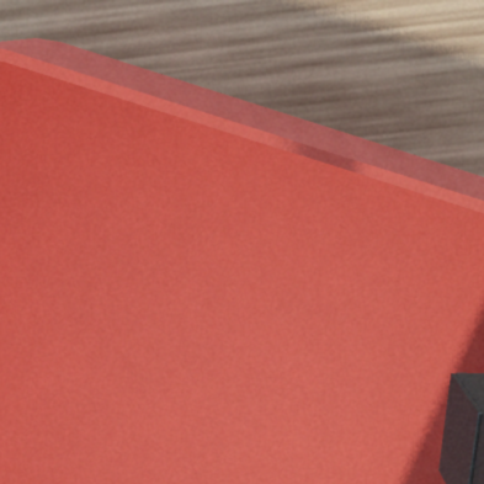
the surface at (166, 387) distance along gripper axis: 13cm
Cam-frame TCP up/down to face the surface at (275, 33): Up
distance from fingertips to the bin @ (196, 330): 13cm
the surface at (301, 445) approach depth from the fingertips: 13cm
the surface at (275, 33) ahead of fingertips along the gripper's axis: 13cm
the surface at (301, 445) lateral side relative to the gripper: Right
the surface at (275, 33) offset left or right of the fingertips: 2cm right
